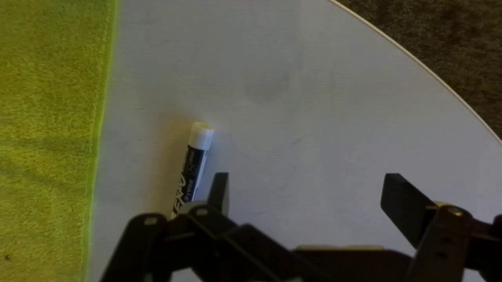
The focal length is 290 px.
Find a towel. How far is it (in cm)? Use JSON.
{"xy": [47, 137], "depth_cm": 25.0}
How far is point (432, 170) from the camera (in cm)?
24.8
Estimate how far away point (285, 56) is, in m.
0.228
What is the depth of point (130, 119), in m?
0.247
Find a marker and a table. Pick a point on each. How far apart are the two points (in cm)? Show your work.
Marker: pixel (192, 170), depth ≈ 24.0 cm
Table: pixel (298, 78), depth ≈ 23.2 cm
Difference in the image plane ≈ 11.5 cm
Depth difference = 24.0 - 23.2 = 0.8 cm
Straight-line distance = √(difference in the image plane² + depth difference²) = √(11.5² + 0.8²) = 11.5 cm
